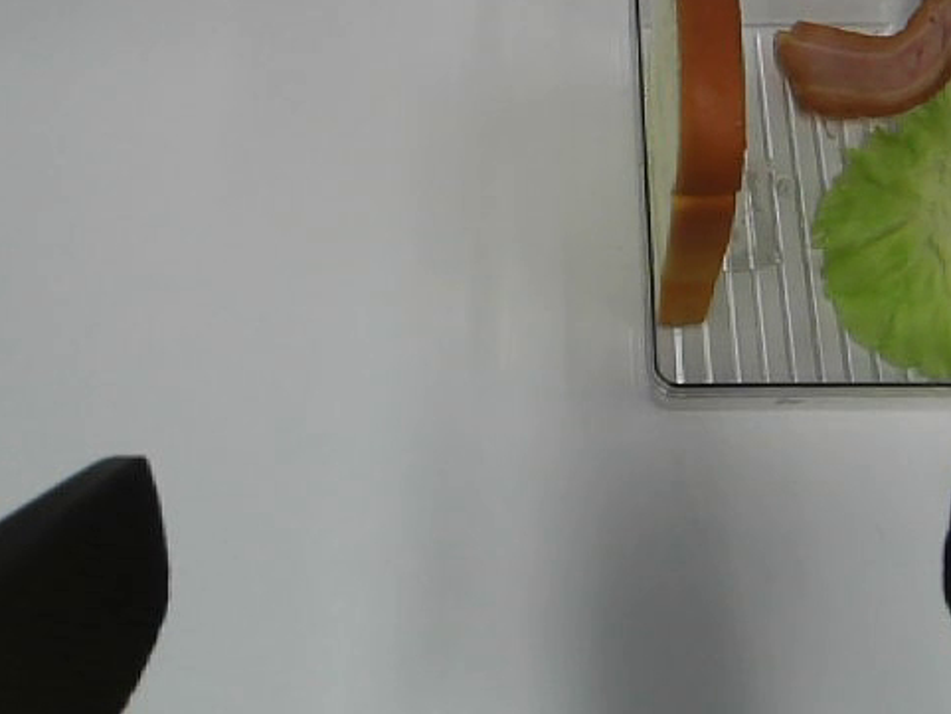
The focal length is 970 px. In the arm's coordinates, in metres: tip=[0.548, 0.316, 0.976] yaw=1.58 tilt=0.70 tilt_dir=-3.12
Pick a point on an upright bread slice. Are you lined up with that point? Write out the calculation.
Upright bread slice: pixel (692, 109)
Going straight down, the gripper lands at: (543, 575)
Gap right in the picture ≈ 0.040 m
Gap up in the picture ≈ 0.125 m
Picture right, in the arm's axes = (cos(yaw), sin(yaw)) = (cos(1.58), sin(1.58)) = (-0.009, 1.000)
Picture up, in the arm's axes = (-sin(yaw), cos(yaw)) = (-1.000, -0.009)
Move = gap right × picture right + gap up × picture up = 0.040 × (-0.009, 1.000) + 0.125 × (-1.000, -0.009) = (-0.125, 0.039) m
Goal = tip + move = (0.548, 0.316) + (-0.125, 0.039) = (0.423, 0.355) m
Distance to move = √((-0.125)² + 0.039²) = 0.131 m
Lined up (within 0.02 m)? 0.131 ≥ 0.02, so no
